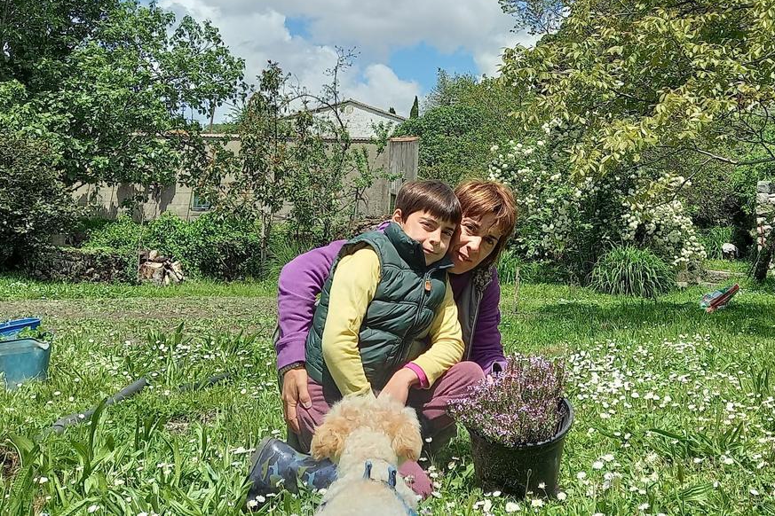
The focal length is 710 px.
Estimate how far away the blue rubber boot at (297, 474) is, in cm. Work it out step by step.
Edges: (249, 470), (336, 470)
True span ≈ 30.2 cm
Apparent span = 336 - 249 = 87 px
Depth = focal length * true span / apparent span = 710 * 30.2 / 87 = 246.5 cm
